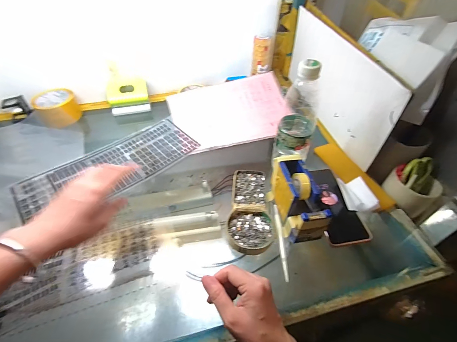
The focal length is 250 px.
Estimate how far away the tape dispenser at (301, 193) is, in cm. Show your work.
Opposite edges: (287, 155), (313, 240)
Physical size across the line of sight ~ 15.1 cm
Apparent size = sqrt((313 - 287)**2 + (240 - 155)**2) = 89 px
Depth = focal length * physical size / apparent size = 250 * 15.1 / 89 = 42.4 cm
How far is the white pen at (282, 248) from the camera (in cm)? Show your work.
Opposite edges: (276, 204), (288, 282)
Physical size across the line of sight ~ 12.9 cm
Apparent size = sqrt((288 - 276)**2 + (282 - 204)**2) = 79 px
Depth = focal length * physical size / apparent size = 250 * 12.9 / 79 = 40.8 cm
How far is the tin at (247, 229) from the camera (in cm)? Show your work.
Opposite edges: (227, 231), (273, 231)
Physical size across the line of sight ~ 7.6 cm
Apparent size = 273 - 227 = 46 px
Depth = focal length * physical size / apparent size = 250 * 7.6 / 46 = 41.3 cm
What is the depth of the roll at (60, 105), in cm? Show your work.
Opposite edges: (37, 114), (76, 97)
Physical size across the line of sight ~ 11.1 cm
Apparent size = sqrt((76 - 37)**2 + (114 - 97)**2) = 43 px
Depth = focal length * physical size / apparent size = 250 * 11.1 / 43 = 64.5 cm
